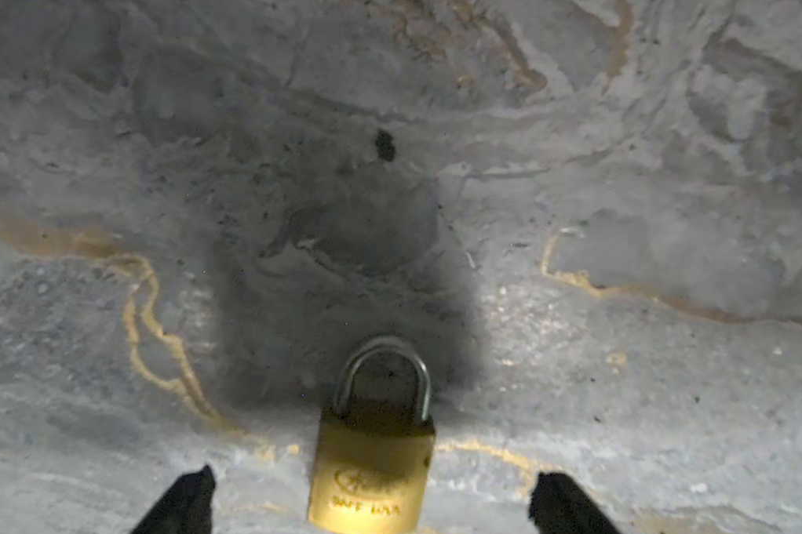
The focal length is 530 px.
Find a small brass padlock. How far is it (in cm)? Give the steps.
Pixel: (371, 482)
Opposite edges: (319, 426), (434, 449)
Span in pixels = sqrt((434 - 319)**2 + (449 - 426)**2) = 117 px
True span ~ 2.5 cm
Depth = focal length * true span / span in pixels = 530 * 2.5 / 117 = 11.3 cm
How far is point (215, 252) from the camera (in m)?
0.107
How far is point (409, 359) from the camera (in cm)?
11.6
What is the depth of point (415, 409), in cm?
11.3
